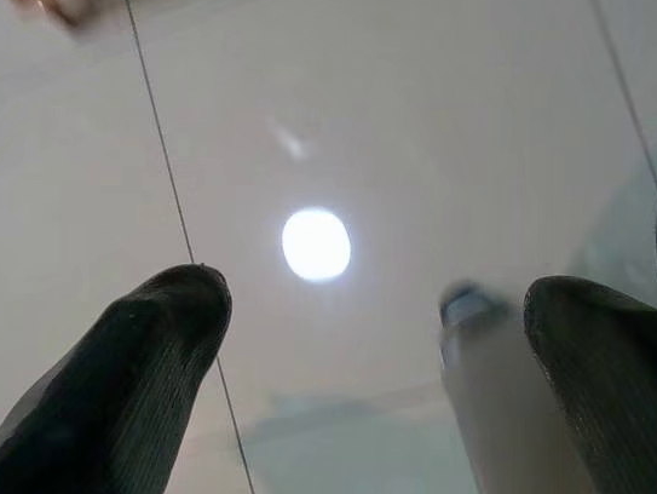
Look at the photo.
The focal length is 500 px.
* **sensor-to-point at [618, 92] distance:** 584 mm
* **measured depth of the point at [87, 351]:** 66 mm
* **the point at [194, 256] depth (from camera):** 695 mm
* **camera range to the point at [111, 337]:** 69 mm
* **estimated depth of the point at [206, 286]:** 89 mm
